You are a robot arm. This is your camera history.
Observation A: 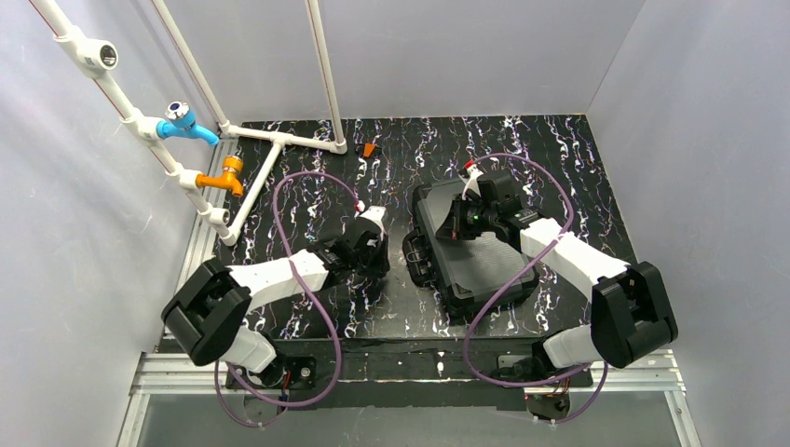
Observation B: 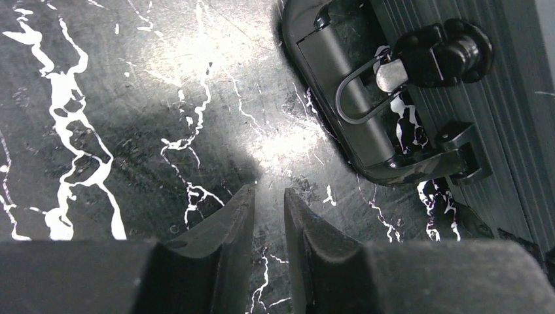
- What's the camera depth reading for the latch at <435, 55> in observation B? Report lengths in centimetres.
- 13.7 cm
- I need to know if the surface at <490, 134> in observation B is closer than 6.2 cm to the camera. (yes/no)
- no
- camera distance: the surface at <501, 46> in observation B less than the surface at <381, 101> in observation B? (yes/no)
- yes
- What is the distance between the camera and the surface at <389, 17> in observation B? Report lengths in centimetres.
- 15.8 cm
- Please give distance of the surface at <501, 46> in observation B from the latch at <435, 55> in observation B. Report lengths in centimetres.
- 2.5 cm
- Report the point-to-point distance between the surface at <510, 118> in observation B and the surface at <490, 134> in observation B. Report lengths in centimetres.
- 1.6 cm
